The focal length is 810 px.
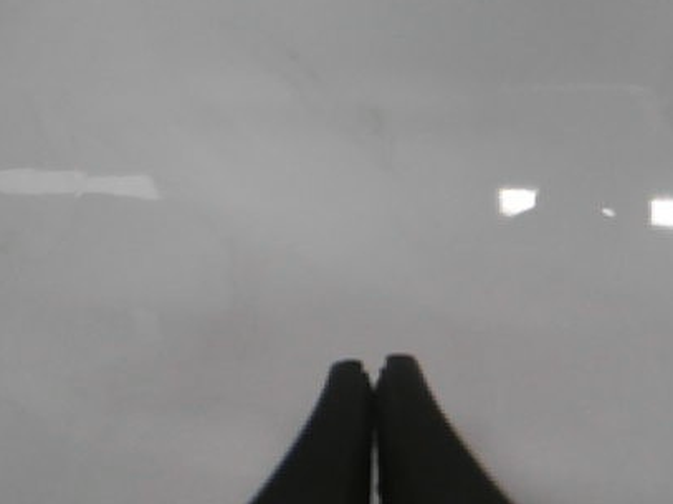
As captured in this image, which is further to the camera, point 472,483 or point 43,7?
point 43,7

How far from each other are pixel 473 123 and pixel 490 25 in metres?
0.020

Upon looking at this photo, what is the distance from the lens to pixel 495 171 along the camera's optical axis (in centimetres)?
16.6

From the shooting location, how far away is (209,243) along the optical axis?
18.9 cm

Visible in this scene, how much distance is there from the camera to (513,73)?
0.162m

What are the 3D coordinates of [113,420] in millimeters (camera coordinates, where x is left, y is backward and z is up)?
(54, -204, -41)

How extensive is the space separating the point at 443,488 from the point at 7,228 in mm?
156

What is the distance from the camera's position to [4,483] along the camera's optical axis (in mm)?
216

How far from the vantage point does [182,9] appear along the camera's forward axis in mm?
181

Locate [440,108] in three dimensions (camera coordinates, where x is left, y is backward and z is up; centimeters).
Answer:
(-2.2, -16.7, 3.0)

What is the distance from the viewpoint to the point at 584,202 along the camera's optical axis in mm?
162

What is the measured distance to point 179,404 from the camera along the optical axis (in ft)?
0.648

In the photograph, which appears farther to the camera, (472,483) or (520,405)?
(520,405)

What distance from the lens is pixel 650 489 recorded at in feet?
0.551

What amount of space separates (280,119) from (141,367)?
69mm

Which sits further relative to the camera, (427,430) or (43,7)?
(43,7)

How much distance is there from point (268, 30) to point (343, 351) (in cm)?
7.3

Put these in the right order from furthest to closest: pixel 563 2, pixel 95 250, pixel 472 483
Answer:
1. pixel 95 250
2. pixel 563 2
3. pixel 472 483

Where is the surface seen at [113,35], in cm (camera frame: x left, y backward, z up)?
(5.2, -18.8, 5.0)

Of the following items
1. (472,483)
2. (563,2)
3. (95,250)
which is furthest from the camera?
(95,250)

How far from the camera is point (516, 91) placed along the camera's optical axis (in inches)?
6.37

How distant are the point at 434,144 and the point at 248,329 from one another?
61mm
